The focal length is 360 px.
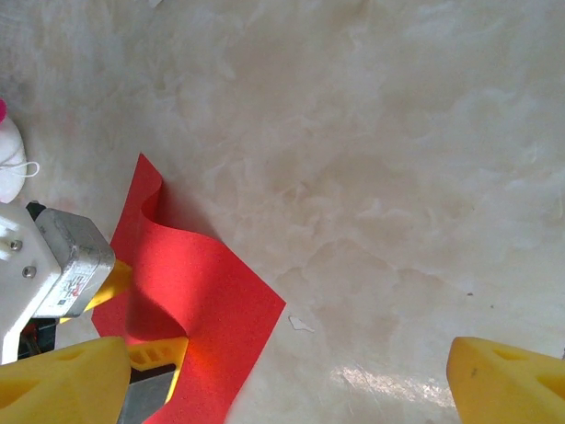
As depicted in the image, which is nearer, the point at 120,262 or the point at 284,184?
the point at 284,184

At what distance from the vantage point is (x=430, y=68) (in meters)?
0.14

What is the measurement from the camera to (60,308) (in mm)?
181

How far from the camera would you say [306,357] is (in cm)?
18.8

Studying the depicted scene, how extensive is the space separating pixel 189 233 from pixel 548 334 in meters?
0.20

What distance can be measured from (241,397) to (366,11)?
8.77 inches

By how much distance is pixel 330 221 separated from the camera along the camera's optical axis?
174 mm

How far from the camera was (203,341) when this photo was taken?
243mm

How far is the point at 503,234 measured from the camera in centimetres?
12.7

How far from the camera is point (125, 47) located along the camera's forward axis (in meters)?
0.28

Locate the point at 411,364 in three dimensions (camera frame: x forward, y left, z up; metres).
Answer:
(0.152, -0.055, -0.065)

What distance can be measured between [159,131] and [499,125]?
21.4 cm

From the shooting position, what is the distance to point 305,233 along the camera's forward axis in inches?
7.22

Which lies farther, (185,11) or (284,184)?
(185,11)

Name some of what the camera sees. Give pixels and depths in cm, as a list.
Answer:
- white scrap (299, 324): 19.0 cm
- sheet (203, 289): 23.9 cm

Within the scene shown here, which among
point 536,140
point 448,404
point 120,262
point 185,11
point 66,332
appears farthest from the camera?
point 66,332

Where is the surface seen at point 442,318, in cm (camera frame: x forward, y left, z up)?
(14.3, -6.4, -4.3)

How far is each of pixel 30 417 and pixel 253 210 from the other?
0.15 meters
